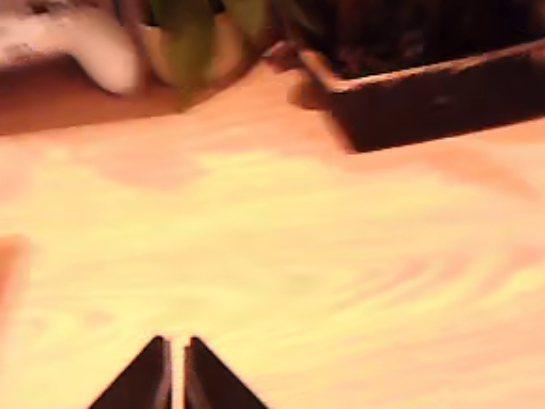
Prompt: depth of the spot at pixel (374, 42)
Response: approximately 491 mm

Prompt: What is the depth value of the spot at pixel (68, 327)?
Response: approximately 365 mm

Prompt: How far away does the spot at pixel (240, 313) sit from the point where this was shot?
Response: approximately 359 mm

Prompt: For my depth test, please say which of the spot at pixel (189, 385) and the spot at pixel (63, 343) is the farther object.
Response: the spot at pixel (63, 343)

